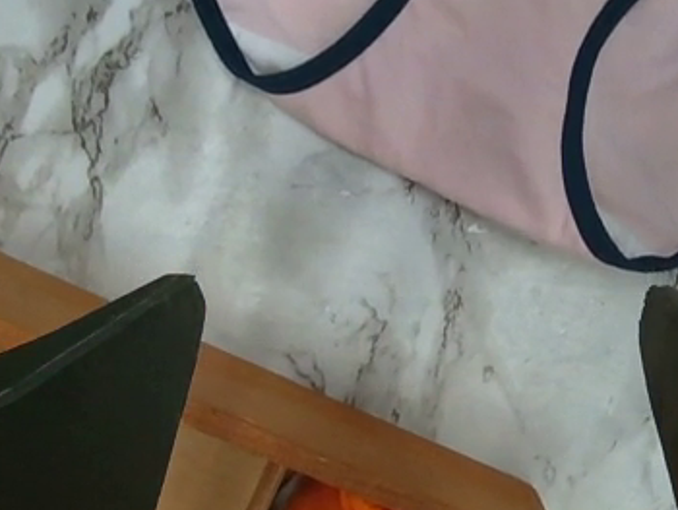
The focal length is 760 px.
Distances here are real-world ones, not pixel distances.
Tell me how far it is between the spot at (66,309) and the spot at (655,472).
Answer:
209mm.
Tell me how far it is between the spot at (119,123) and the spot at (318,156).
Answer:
66mm.
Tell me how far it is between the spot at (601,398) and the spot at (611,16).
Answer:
134mm.
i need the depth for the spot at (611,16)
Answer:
241mm.
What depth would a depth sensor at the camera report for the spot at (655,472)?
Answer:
268mm.
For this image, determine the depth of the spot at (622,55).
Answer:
244mm.
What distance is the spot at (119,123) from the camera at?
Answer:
258mm.
